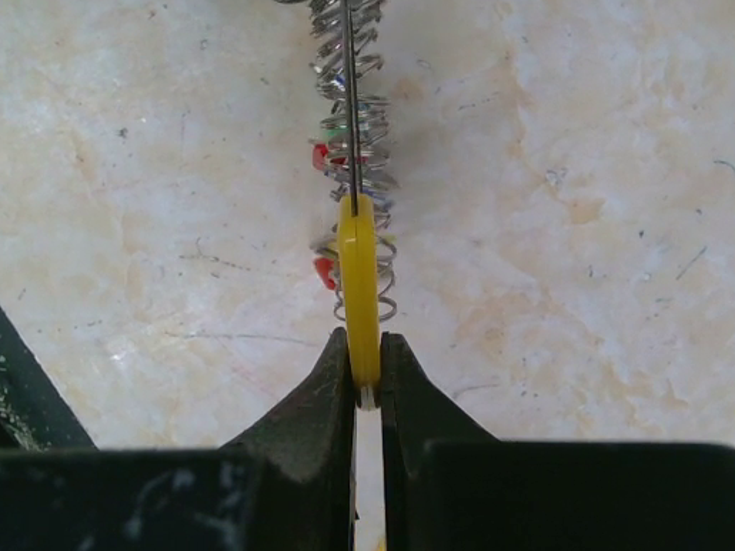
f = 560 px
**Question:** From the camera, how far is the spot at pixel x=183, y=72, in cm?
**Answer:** 23.8cm.

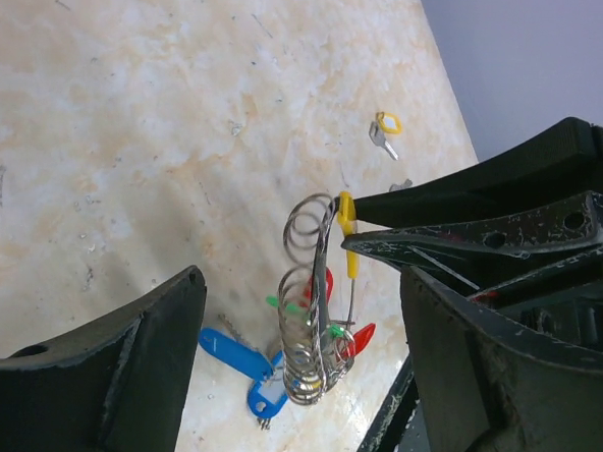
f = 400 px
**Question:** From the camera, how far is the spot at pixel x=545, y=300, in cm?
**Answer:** 19.8cm.

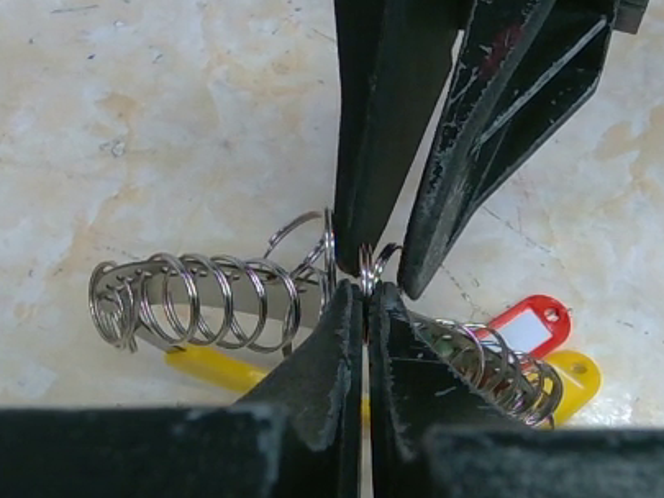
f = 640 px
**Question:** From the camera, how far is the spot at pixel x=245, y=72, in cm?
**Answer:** 31.8cm.

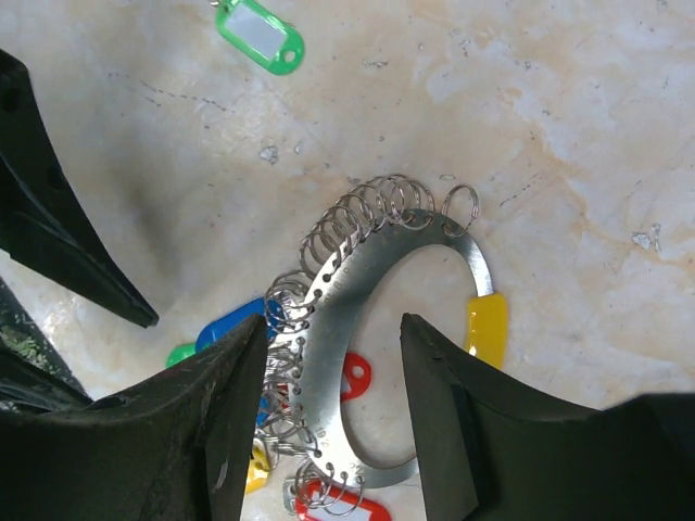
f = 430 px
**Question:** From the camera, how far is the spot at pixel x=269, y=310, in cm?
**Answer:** 20.8cm.

